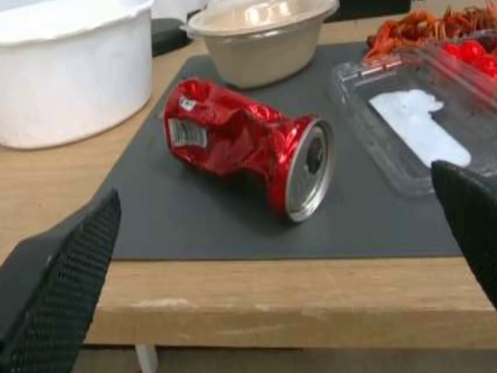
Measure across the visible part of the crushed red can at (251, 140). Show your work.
True size ≈ 13.1 cm
Opposite edges: (170, 95), (330, 183)
Apparent size = √((330 − 170)² + (183 − 95)²) = 183 px
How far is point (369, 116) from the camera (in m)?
0.343
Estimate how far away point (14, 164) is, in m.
0.367
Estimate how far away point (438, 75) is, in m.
0.372
